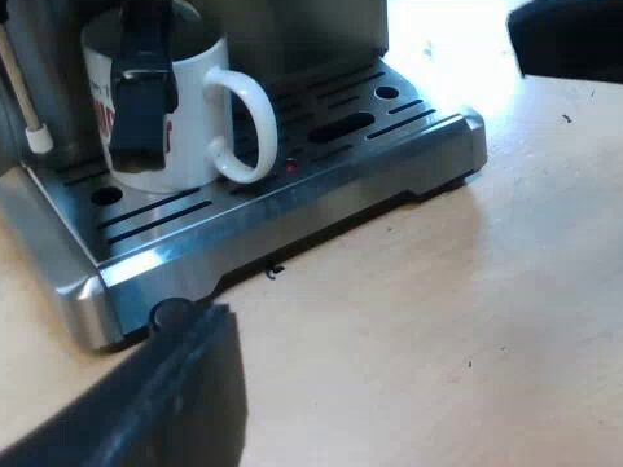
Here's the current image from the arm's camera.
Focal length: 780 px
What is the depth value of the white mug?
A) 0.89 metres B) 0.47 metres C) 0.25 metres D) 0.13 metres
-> B
